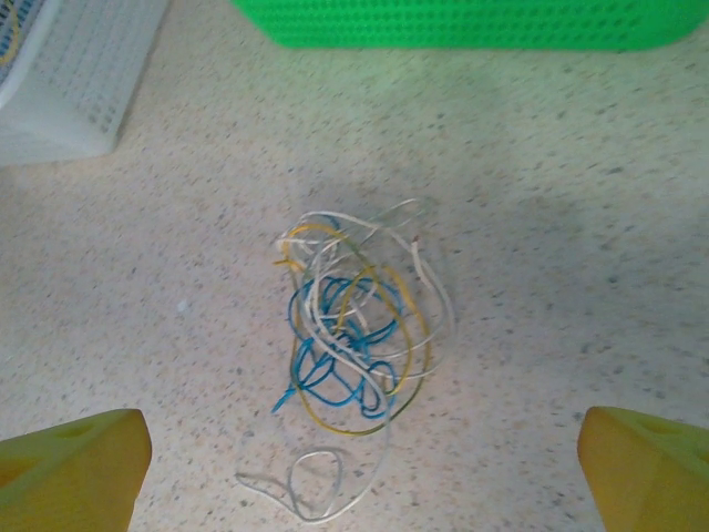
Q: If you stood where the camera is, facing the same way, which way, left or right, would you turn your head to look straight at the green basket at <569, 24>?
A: Right
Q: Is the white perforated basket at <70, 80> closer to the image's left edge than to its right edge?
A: Yes
